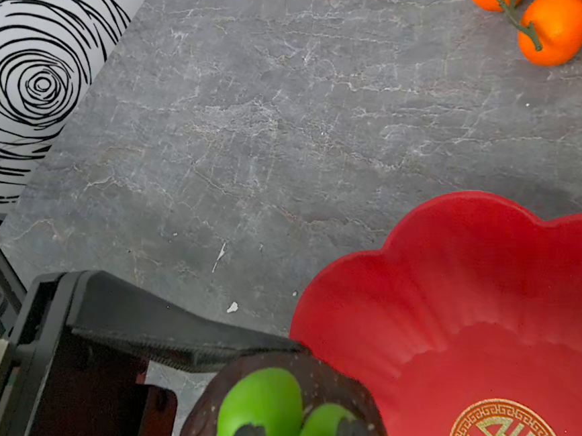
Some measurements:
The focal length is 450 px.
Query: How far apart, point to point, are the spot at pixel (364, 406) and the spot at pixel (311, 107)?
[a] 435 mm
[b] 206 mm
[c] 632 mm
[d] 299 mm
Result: d
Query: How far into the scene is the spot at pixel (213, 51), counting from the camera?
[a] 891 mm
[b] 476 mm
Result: b
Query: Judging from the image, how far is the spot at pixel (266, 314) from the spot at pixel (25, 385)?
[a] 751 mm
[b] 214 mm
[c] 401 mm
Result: b
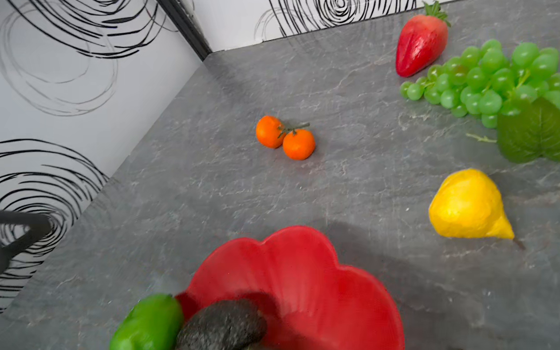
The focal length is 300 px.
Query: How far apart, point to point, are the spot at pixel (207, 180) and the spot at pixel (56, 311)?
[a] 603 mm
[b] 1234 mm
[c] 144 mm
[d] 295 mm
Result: d
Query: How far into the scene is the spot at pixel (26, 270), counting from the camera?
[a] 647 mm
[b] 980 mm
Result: a
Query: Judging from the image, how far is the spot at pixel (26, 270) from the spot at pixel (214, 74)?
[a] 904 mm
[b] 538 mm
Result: b
